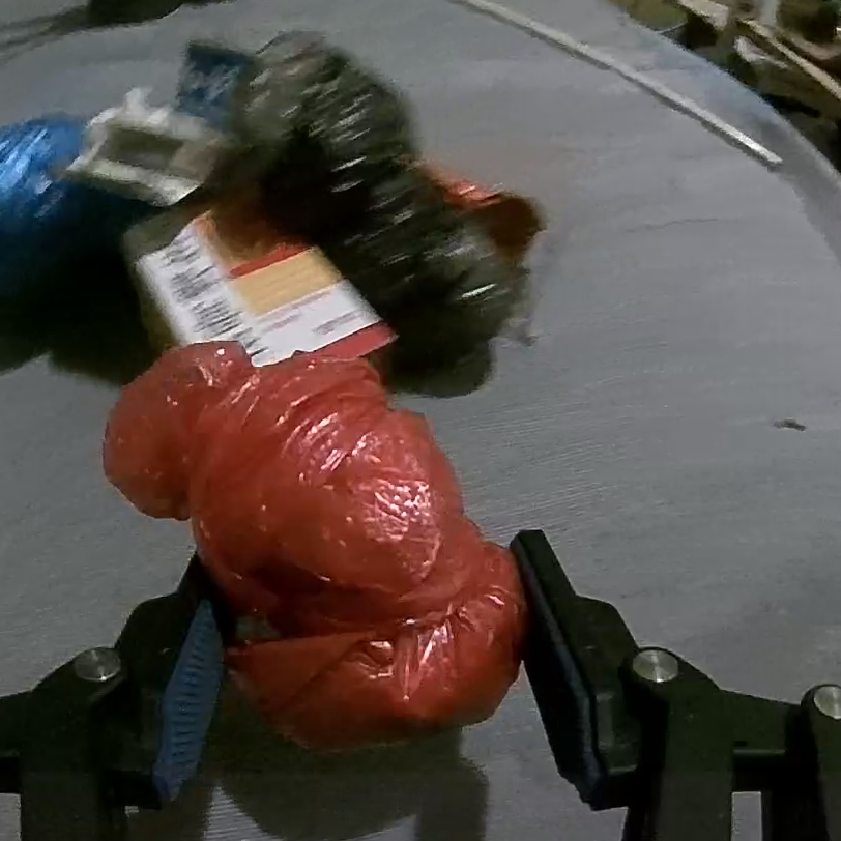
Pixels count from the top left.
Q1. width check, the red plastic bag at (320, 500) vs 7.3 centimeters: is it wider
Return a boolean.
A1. false

